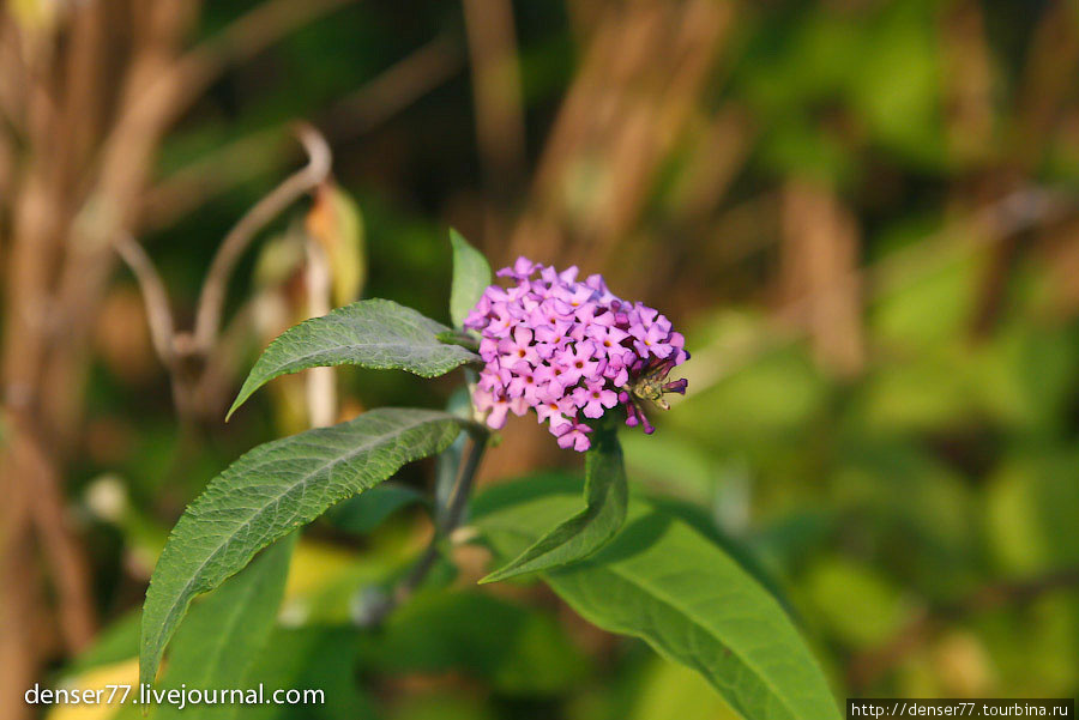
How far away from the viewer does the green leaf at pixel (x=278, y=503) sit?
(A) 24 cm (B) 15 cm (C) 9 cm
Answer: A
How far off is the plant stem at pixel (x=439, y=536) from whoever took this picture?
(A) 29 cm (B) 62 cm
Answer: A
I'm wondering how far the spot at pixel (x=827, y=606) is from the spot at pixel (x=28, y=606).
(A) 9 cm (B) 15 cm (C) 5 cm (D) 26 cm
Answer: D
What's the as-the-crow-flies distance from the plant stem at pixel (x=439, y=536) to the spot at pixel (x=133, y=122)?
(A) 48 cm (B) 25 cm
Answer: B
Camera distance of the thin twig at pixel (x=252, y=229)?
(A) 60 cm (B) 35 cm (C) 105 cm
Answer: B
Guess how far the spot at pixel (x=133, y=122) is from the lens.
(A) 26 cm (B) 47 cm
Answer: B
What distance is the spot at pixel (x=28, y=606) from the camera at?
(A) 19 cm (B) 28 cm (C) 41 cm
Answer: C
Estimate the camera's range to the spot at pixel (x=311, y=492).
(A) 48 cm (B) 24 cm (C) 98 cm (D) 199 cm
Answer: B
